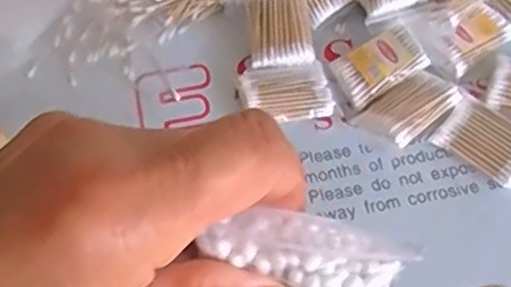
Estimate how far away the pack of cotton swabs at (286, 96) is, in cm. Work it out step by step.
Edges: (240, 99), (331, 88)
Physical size ≈ 7.9 cm
Apparent size = sqrt((331 - 240)^2 + (99 - 88)^2) = 92 px
Focal length ≈ 660 px
Depth = focal length * physical size / apparent size = 660 * 7.9 / 92 = 56.7 cm
